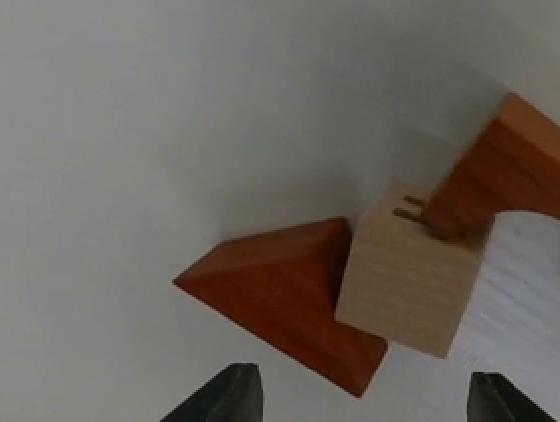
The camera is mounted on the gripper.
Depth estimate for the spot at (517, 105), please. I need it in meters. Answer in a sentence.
The z-distance from the camera to the spot at (517, 105) is 0.177 m.
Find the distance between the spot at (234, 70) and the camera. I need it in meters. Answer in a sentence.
The spot at (234, 70) lies at roughly 0.212 m from the camera.
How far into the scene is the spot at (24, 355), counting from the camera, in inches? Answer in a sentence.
The spot at (24, 355) lies at roughly 10.9 in from the camera.
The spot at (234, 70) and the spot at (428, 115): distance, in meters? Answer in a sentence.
The distance separating the spot at (234, 70) and the spot at (428, 115) is roughly 0.053 m.
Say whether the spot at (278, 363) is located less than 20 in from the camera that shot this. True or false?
True.
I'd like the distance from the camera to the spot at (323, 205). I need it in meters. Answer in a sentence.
The camera sees the spot at (323, 205) at a depth of 0.215 m.
